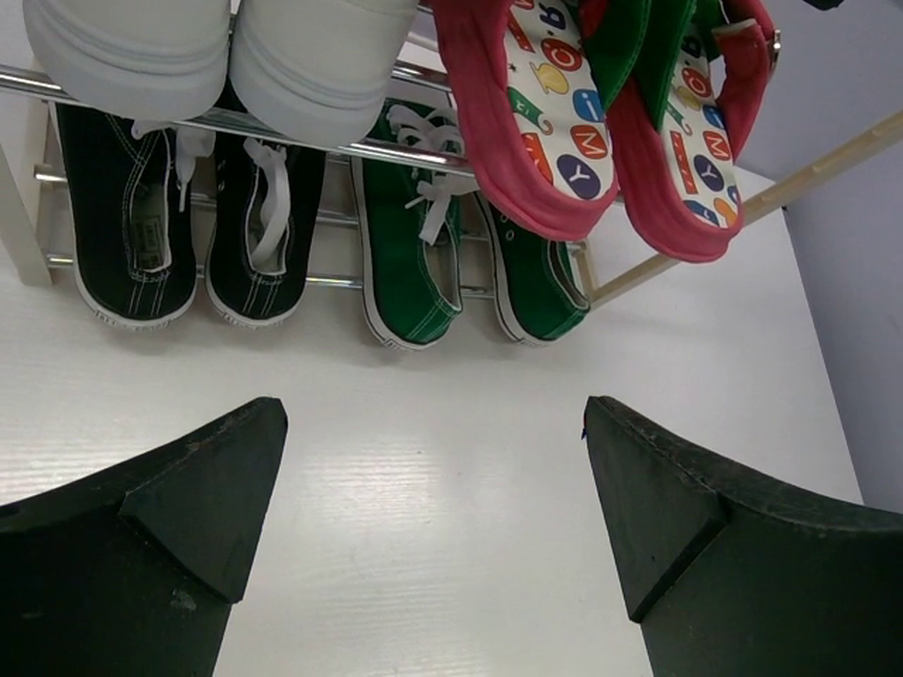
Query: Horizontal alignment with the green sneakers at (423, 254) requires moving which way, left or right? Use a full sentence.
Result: To bring the tool in line with the green sneakers at (423, 254), nudge it left.
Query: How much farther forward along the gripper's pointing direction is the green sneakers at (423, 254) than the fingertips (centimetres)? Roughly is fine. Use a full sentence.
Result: Projected onto the approach axis, the distance from the fingertips to the green sneakers at (423, 254) comes to 22 centimetres.
